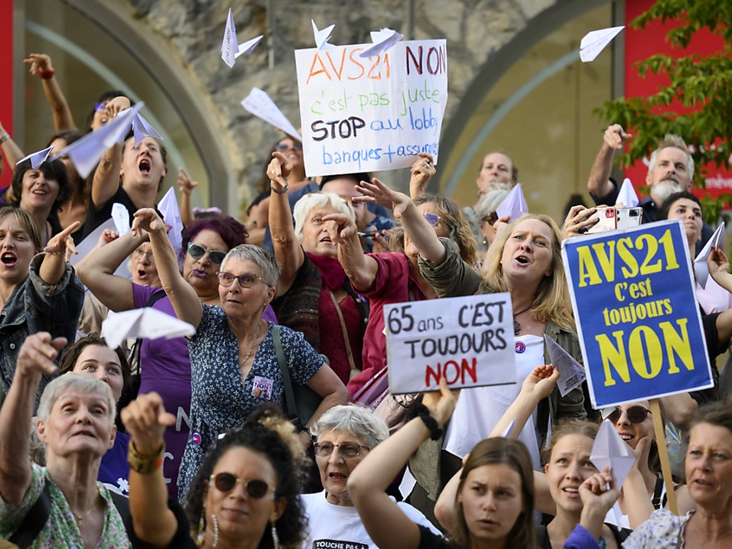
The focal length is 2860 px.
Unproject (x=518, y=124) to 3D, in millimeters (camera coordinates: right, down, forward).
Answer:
(1171, -1151, 21922)

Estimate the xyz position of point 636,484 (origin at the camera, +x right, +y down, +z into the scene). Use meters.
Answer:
(0.98, 0.75, 10.29)

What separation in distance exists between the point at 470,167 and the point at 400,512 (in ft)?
43.0

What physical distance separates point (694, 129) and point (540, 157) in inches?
198

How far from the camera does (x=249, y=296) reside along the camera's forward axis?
1110 cm

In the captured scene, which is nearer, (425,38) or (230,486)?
(230,486)

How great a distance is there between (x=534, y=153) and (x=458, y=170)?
0.78 metres

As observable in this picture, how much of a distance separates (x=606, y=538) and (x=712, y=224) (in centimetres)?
782

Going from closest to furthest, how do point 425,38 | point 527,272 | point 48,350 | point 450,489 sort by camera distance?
point 48,350 < point 450,489 < point 527,272 < point 425,38

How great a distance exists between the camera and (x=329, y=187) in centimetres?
1380

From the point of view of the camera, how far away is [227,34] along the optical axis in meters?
13.4

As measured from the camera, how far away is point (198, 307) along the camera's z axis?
11.0 metres

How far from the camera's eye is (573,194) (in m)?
22.0

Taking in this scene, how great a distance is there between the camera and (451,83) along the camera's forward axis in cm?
2072

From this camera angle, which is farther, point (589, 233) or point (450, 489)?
point (589, 233)

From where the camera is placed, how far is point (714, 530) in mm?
9266

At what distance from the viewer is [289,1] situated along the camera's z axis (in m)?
20.1

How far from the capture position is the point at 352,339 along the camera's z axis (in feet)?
41.2

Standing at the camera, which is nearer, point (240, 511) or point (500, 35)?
point (240, 511)

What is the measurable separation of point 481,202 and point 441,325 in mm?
5825

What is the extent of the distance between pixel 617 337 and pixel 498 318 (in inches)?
41.9

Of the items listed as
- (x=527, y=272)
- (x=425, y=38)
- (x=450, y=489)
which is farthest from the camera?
(x=425, y=38)

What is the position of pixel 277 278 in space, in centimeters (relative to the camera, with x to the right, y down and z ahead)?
(-36, 2, 1147)
